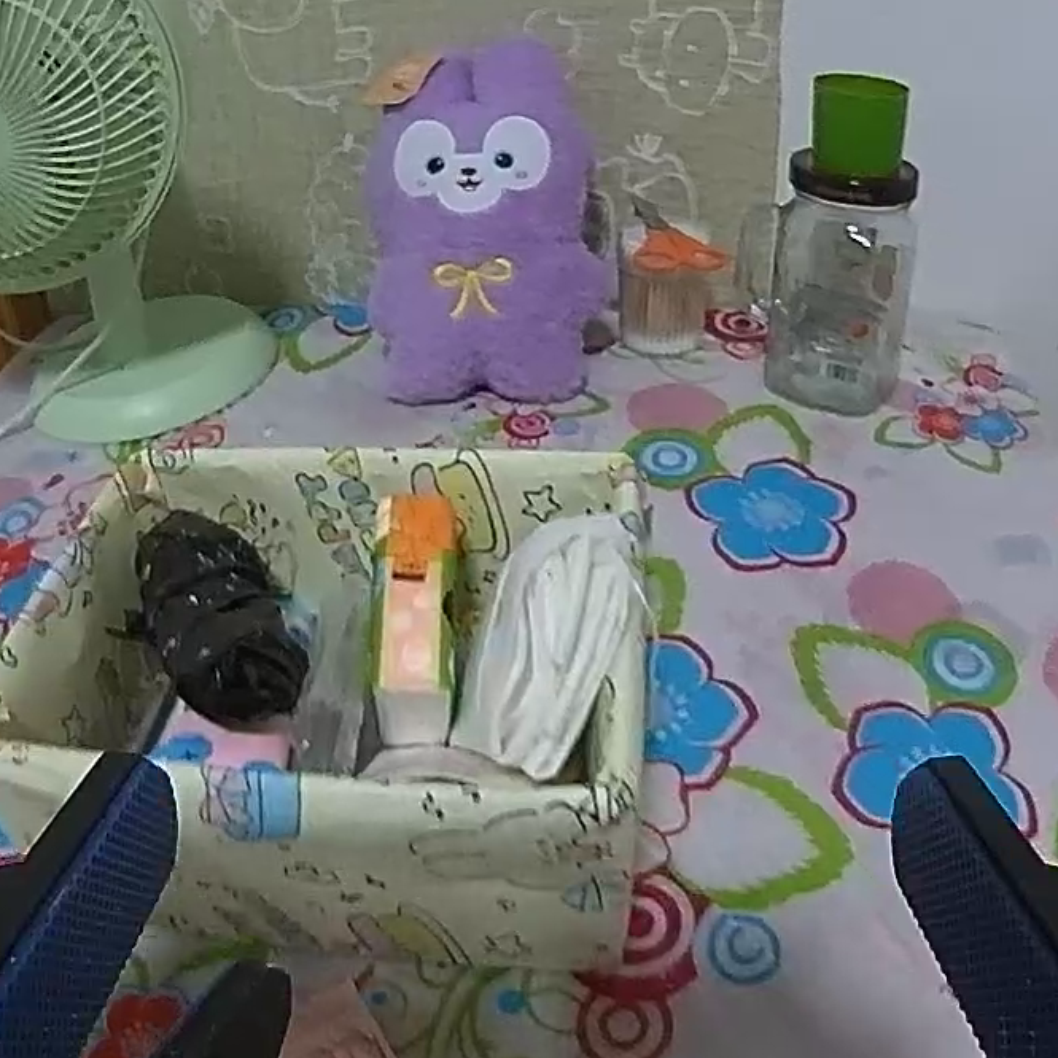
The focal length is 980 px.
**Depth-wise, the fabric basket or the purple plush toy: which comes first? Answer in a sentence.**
The nearer one is the fabric basket.

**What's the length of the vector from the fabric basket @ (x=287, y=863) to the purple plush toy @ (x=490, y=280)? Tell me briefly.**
About 36.5 centimeters.

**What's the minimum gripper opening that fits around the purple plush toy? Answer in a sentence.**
It's about 12.1 centimeters across.

